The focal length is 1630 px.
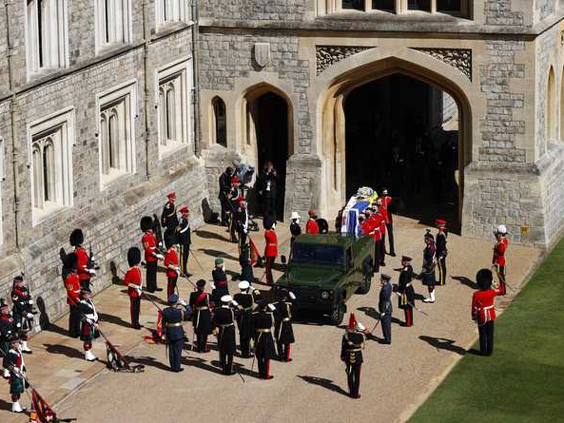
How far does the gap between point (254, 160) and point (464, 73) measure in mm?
6218

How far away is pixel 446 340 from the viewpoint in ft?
107

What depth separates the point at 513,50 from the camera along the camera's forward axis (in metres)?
38.8

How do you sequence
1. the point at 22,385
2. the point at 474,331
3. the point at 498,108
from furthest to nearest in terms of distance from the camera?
the point at 498,108, the point at 474,331, the point at 22,385

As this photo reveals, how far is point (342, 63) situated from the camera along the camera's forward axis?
40.3 m

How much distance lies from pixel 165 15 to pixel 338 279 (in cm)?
968

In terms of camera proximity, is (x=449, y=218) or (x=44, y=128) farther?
(x=449, y=218)

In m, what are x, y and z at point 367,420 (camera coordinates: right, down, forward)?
(1.48, 3.62, 28.22)

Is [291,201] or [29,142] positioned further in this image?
[291,201]

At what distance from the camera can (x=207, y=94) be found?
41.5 metres

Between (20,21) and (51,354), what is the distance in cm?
666

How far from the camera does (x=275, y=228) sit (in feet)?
133

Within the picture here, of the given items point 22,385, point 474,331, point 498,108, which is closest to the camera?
point 22,385

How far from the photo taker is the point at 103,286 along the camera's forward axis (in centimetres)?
3578

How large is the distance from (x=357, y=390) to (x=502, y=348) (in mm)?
4256

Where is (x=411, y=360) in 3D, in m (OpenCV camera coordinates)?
(2.49, 2.87, 31.39)

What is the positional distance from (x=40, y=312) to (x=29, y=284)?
28.3 inches

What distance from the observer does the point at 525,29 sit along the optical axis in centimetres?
3854

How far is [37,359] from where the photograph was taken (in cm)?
3115

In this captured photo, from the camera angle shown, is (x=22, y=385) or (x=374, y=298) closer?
(x=22, y=385)

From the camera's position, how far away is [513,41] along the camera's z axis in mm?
38789

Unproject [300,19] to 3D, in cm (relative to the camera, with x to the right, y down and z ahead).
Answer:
(45, -475, 4034)

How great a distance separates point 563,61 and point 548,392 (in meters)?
14.6
